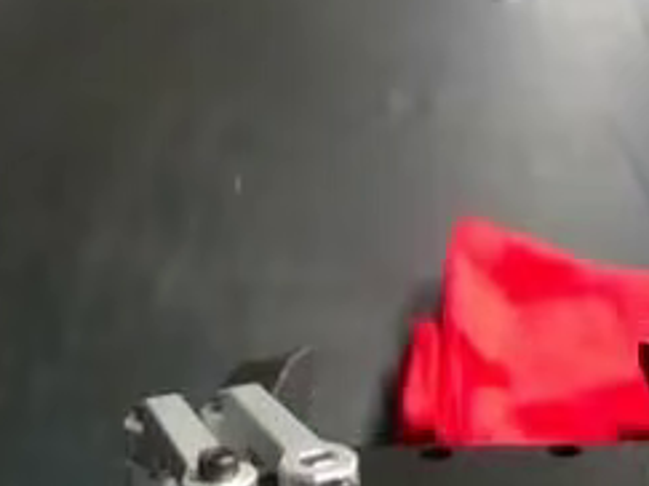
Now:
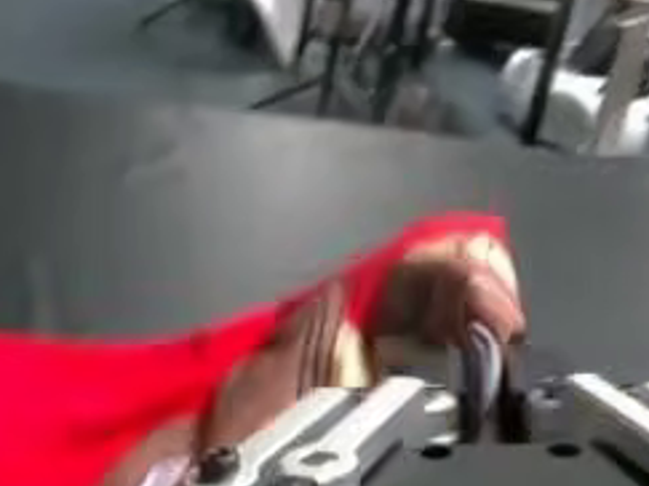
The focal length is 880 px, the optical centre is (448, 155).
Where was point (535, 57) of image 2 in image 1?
out of view
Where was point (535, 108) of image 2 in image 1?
out of view
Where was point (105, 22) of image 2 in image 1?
out of view
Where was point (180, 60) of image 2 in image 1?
out of view
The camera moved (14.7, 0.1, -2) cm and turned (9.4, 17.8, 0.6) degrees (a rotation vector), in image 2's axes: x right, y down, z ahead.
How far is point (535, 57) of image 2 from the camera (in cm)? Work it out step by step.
Same point in image 1: out of view, so can't triangulate
Depth by eye ≈ 329.6 cm
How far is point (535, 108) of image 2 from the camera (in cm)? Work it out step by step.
Same point in image 1: out of view, so can't triangulate
Depth by eye ≈ 264.2 cm
